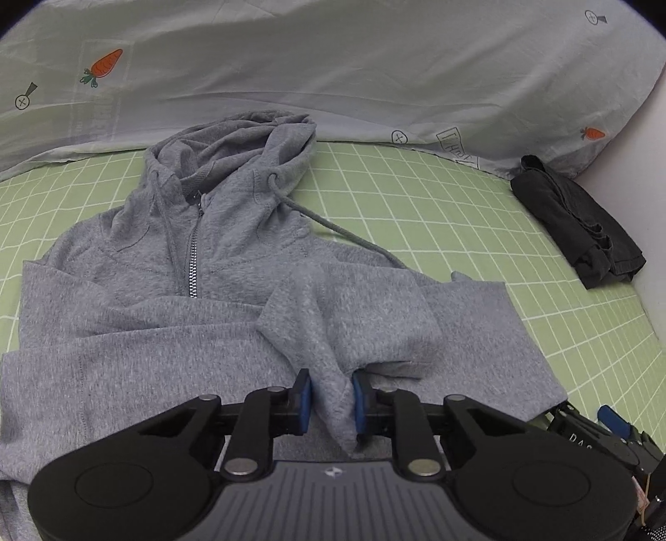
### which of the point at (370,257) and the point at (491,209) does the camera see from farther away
The point at (491,209)

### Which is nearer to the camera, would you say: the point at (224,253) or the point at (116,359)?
The point at (116,359)

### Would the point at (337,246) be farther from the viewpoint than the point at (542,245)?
No

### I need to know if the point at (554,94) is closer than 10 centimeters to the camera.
No

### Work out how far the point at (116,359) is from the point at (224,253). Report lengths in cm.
10.6 centimeters

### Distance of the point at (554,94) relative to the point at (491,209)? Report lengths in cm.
27.3 centimeters

